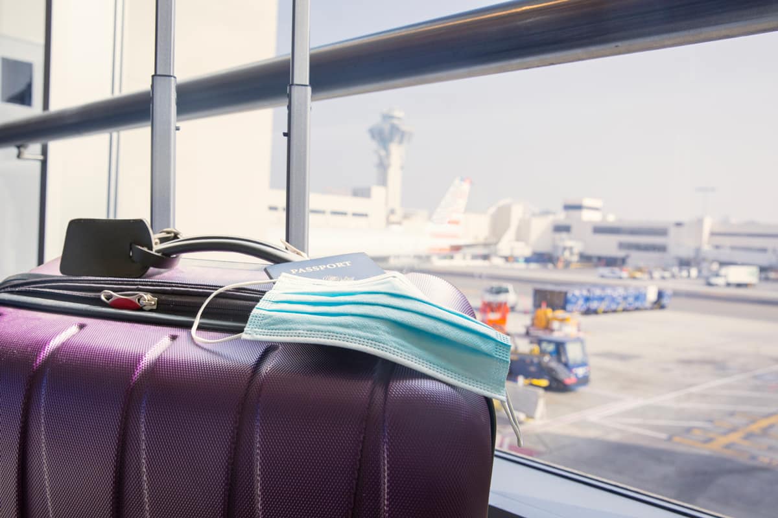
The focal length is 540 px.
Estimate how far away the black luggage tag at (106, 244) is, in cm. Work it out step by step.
Edge pixels: (63, 247), (153, 248)
Physical span ~ 10.8 cm
Span in the image = sqrt((153 - 63)**2 + (248 - 247)**2) = 90 px
Distance = focal length * physical span / span in the image = 540 * 10.8 / 90 = 64.8 cm
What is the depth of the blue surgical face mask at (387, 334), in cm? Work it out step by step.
Edge pixels: (191, 326), (520, 429)
Physical span ~ 25.7 cm
Span in the image = sqrt((520 - 191)**2 + (429 - 326)**2) = 345 px
Distance = focal length * physical span / span in the image = 540 * 25.7 / 345 = 40.2 cm
